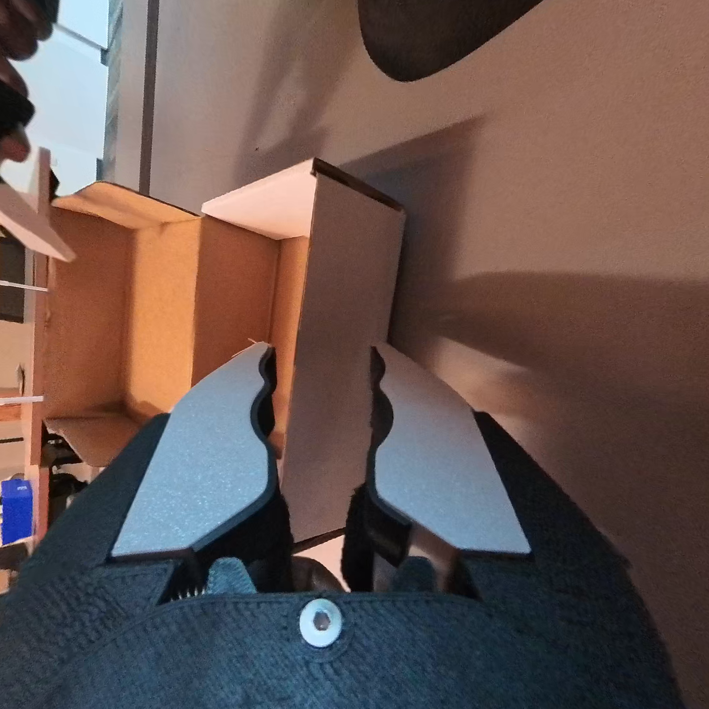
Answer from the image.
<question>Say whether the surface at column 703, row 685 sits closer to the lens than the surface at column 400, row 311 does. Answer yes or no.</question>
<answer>yes</answer>
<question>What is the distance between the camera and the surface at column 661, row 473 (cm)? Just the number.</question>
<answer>10.7</answer>
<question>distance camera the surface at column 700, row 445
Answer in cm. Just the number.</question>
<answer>10.2</answer>
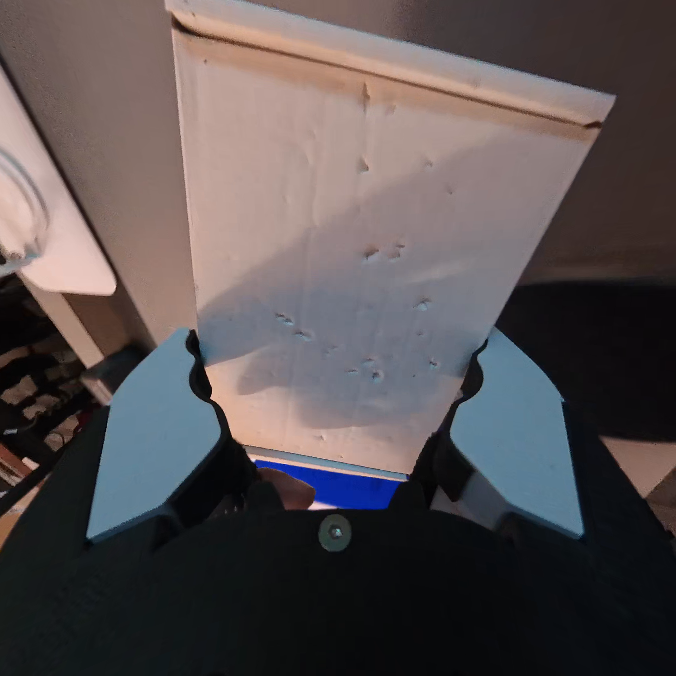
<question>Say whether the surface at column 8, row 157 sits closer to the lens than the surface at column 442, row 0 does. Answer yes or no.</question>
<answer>no</answer>
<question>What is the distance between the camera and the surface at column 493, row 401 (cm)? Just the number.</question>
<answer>8.0</answer>
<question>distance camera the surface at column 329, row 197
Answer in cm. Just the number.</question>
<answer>8.0</answer>
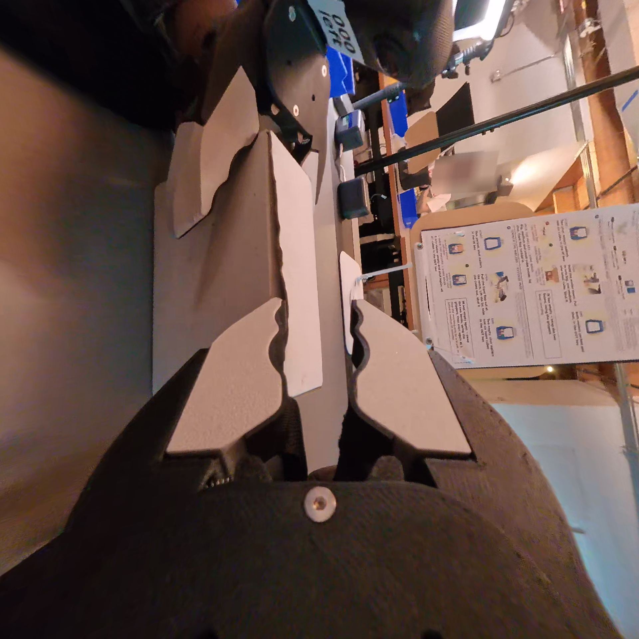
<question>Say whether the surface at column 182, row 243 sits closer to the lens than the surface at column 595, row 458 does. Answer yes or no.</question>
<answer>yes</answer>
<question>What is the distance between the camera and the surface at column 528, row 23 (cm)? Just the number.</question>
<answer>393.5</answer>
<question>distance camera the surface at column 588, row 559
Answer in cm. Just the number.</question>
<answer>354.6</answer>
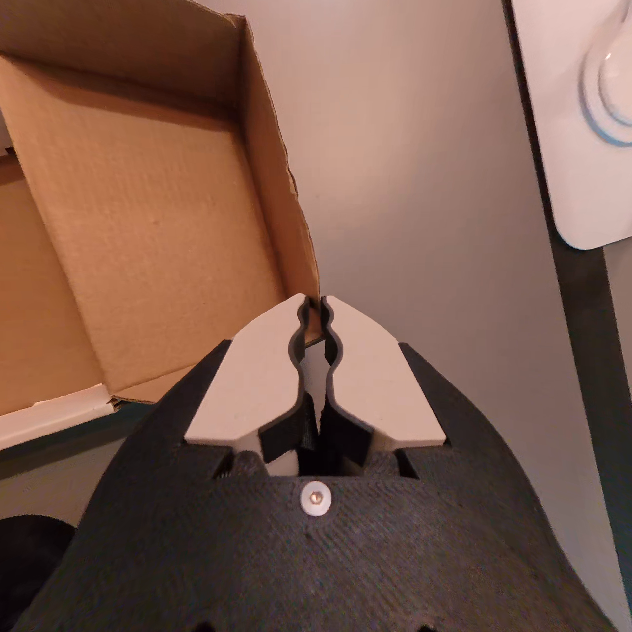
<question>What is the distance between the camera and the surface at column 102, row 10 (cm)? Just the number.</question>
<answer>10.1</answer>
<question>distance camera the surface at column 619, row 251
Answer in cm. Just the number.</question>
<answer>21.9</answer>
